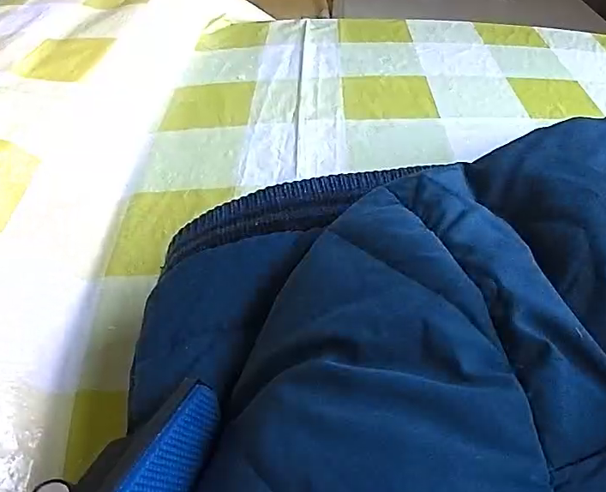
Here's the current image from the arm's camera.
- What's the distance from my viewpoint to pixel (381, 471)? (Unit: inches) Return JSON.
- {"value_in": 3.1}
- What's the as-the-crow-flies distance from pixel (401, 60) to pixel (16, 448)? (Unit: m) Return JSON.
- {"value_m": 0.325}
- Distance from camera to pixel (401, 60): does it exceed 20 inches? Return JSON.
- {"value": false}
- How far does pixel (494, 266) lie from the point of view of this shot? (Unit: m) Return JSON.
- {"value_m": 0.105}
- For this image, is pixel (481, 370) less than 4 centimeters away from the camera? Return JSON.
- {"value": false}
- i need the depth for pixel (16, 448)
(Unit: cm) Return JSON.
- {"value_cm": 16.2}
